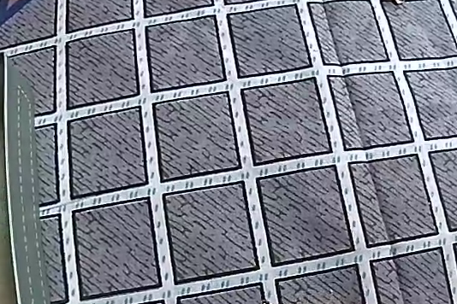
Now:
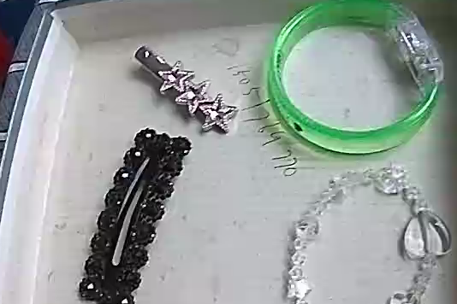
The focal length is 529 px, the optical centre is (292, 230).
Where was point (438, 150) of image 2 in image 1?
out of view
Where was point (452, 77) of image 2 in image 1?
hidden
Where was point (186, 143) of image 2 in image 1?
out of view
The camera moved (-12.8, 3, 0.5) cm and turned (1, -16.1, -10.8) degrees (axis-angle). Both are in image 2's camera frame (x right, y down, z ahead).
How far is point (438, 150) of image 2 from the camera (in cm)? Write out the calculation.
In image 1: out of view, so can't triangulate
Depth by eye ≈ 21.8 cm
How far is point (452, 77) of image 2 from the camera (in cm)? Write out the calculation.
In image 1: hidden, so can't triangulate
Depth by eye ≈ 22.5 cm
